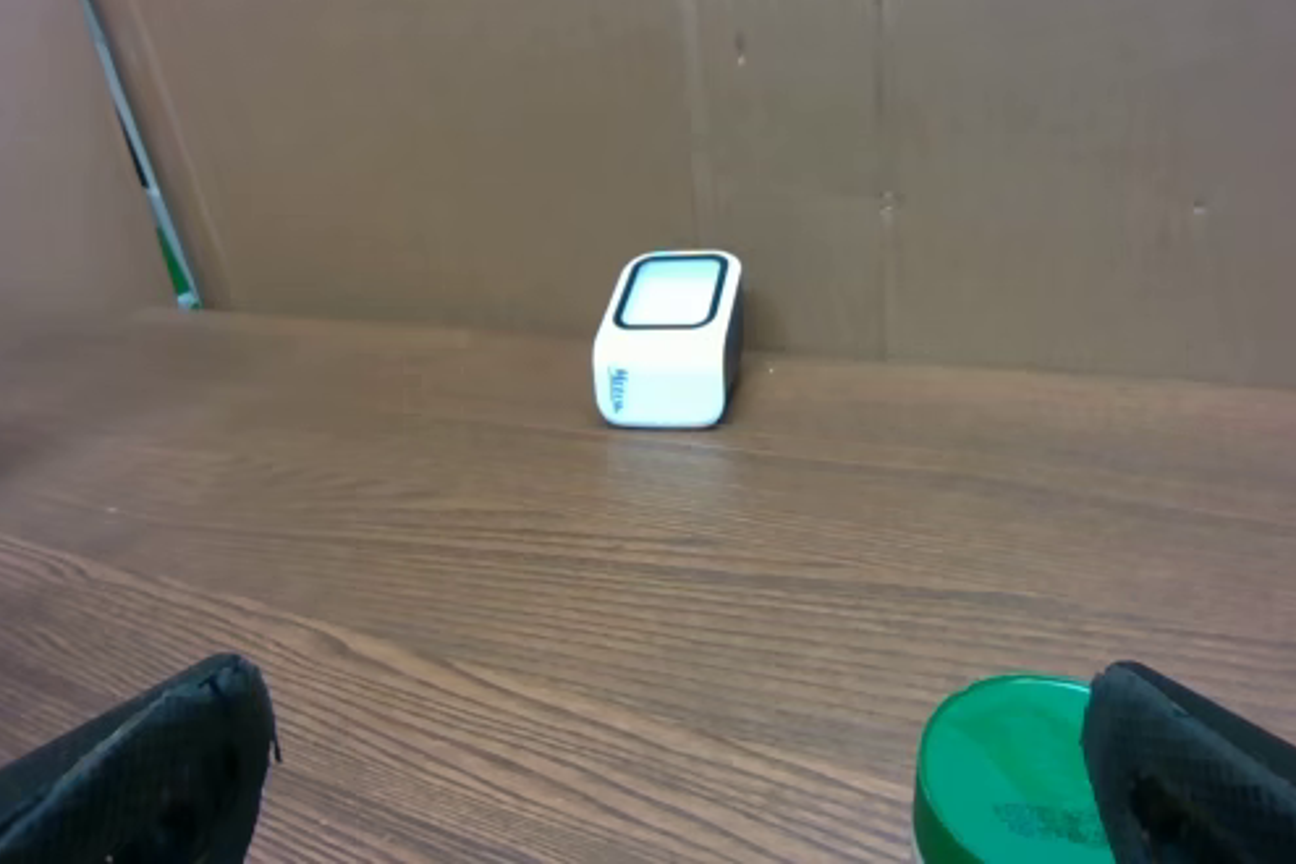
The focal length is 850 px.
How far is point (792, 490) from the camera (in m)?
0.490
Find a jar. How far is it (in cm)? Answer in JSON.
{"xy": [1025, 768], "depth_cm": 20.6}
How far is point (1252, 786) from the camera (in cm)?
6.8
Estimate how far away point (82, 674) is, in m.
0.404
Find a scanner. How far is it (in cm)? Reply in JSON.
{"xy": [671, 336], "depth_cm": 56.4}
